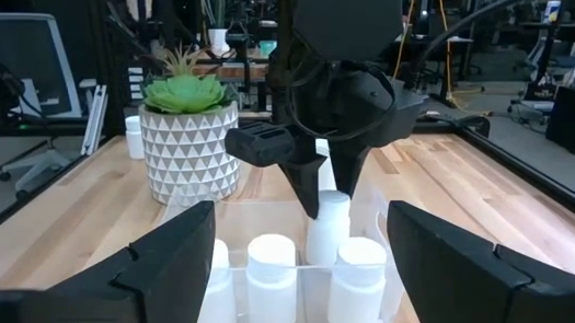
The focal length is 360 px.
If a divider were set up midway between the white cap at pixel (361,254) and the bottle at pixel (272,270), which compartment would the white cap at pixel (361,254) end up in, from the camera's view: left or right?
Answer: right
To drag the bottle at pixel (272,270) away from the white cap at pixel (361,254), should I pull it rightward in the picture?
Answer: no
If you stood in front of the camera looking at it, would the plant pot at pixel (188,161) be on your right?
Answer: yes
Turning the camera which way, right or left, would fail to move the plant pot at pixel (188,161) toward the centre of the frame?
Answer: right
